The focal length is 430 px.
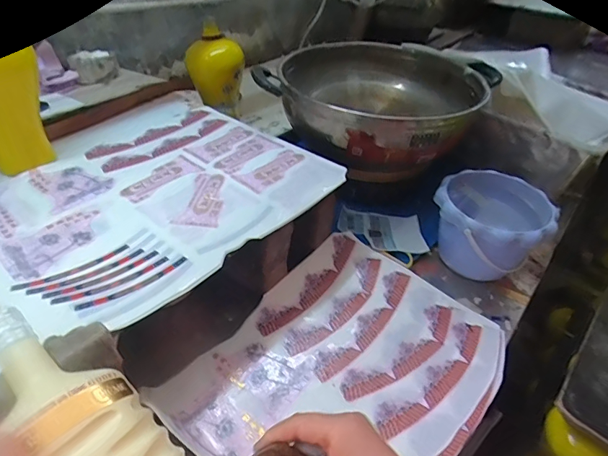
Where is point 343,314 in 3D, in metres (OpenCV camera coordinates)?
(0.053, 0.115, 0.568)

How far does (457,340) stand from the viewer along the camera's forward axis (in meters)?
0.544

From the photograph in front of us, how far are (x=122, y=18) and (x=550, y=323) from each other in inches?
48.29

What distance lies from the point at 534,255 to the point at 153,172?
59.6cm

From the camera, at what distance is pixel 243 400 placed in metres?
0.463

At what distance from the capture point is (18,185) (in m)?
0.533

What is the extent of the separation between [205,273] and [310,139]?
32.2 centimetres

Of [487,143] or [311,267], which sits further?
[487,143]

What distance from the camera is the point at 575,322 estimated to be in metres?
1.061

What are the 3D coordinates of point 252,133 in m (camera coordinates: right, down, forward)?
(-0.079, -0.147, 0.658)

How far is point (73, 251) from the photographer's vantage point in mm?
447

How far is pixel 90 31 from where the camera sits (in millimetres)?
860

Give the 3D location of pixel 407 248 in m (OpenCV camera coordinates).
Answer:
(0.159, 0.032, 0.651)

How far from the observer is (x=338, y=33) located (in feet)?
4.825

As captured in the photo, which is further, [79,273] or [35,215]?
[35,215]

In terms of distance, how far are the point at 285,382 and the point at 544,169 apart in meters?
0.642

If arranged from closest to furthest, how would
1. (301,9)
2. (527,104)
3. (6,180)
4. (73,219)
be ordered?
(73,219)
(6,180)
(527,104)
(301,9)

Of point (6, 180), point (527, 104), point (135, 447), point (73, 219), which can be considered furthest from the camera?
point (527, 104)

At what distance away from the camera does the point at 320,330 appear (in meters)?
0.543

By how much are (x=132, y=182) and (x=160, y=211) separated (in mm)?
82

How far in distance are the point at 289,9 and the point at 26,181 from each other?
1018mm

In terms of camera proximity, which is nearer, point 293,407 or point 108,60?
point 293,407

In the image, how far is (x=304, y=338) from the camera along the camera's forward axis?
0.531 m
